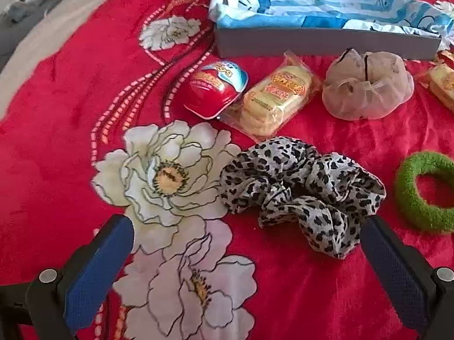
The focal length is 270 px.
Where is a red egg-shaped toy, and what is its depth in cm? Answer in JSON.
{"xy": [213, 91], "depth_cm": 22.8}
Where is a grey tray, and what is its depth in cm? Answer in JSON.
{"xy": [323, 43], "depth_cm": 29.5}
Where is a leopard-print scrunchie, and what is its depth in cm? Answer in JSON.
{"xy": [299, 192], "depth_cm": 18.0}
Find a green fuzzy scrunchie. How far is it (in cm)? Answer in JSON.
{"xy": [436, 197], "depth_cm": 17.9}
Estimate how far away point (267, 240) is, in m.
0.171
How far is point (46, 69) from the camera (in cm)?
27.9
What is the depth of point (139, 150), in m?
0.219
